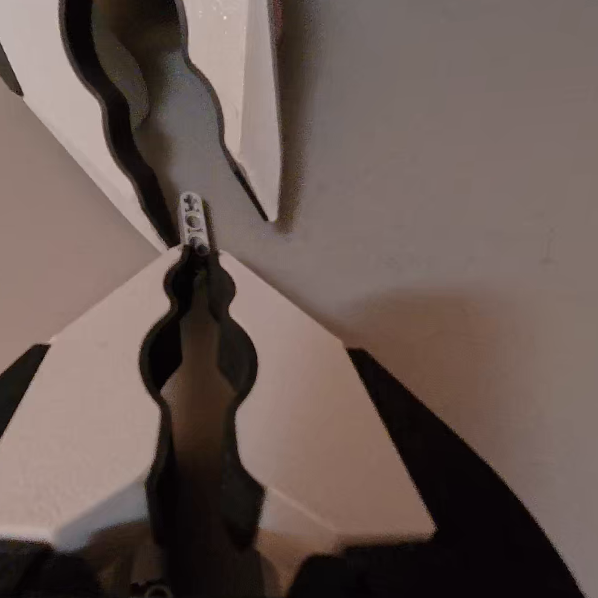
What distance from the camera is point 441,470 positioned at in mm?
78

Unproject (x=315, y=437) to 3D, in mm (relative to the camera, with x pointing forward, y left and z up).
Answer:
(80, -1, -22)

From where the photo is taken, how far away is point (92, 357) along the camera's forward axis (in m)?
0.09

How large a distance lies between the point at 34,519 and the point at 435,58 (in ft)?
0.64

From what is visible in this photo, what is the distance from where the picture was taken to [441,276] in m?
0.17

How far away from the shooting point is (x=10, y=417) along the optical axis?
0.236 ft

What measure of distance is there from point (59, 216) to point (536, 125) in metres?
0.17

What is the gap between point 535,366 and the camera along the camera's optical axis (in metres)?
0.16

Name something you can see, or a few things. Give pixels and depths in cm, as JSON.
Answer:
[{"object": "small grey lego beam", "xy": [194, 221], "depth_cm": 16.5}, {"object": "pale table", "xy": [434, 104], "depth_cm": 18.7}]

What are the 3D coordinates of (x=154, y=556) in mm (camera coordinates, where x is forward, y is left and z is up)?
(129, 41, -72)

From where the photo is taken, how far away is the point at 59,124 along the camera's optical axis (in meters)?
0.13

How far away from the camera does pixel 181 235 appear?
163 millimetres

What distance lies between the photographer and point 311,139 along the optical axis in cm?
18.0

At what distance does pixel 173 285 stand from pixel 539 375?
10.8cm

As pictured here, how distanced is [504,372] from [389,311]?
0.04m
